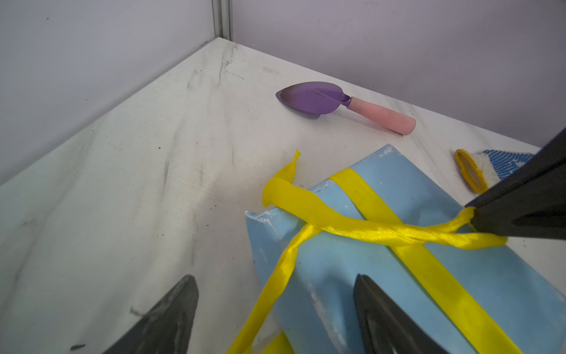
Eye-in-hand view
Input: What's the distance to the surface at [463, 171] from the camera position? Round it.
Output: 28 cm
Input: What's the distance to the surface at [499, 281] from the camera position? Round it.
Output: 11 cm
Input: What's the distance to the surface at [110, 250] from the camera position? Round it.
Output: 16 cm
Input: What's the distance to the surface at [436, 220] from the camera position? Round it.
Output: 13 cm
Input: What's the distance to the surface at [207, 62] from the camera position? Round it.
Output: 35 cm
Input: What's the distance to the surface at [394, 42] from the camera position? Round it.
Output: 38 cm
